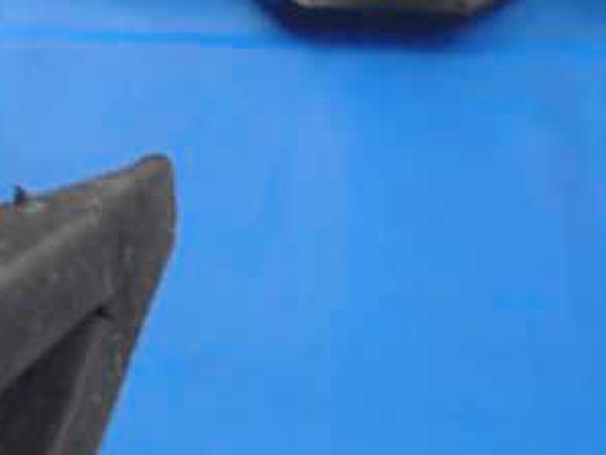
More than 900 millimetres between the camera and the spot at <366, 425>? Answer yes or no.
no
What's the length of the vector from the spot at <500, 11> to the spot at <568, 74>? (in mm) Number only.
56
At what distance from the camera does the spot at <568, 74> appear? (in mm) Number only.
675
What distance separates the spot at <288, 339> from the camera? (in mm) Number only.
553
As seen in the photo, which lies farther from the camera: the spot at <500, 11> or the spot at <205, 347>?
spot at <500, 11>
